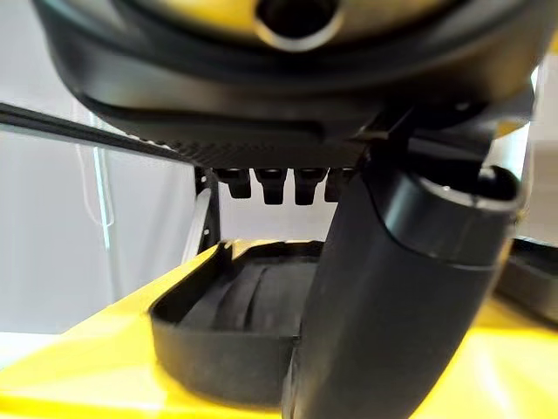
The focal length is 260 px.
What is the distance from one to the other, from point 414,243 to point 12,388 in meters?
0.225

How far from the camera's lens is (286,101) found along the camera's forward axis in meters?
0.050

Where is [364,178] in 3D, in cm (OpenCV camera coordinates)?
(1.6, -1.0, 6.1)

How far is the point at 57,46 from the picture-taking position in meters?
0.046

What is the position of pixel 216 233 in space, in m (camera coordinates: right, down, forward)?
(-0.176, 0.028, 0.614)

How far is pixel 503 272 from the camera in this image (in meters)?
0.253

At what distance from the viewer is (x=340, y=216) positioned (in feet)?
0.223

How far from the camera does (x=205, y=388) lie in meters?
0.131

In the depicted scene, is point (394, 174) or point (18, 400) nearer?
point (394, 174)

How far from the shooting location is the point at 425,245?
5.0cm

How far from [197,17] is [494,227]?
6.0 centimetres

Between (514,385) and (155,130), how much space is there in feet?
0.667

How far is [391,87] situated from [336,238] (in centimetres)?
3.6

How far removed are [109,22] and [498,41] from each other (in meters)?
0.061

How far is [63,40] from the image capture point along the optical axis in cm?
4.5

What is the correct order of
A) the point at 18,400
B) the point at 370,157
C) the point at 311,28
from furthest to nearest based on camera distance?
the point at 18,400 > the point at 370,157 > the point at 311,28

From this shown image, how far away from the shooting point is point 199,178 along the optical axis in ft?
1.964

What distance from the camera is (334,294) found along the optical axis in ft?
0.221

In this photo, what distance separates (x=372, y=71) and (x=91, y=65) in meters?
0.051

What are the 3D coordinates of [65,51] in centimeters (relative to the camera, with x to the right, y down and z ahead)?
(-4.0, -3.0, 4.6)

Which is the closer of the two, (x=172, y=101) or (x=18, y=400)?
(x=172, y=101)

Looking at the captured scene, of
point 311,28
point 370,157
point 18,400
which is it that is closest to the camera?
point 311,28

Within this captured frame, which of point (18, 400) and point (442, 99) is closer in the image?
point (442, 99)
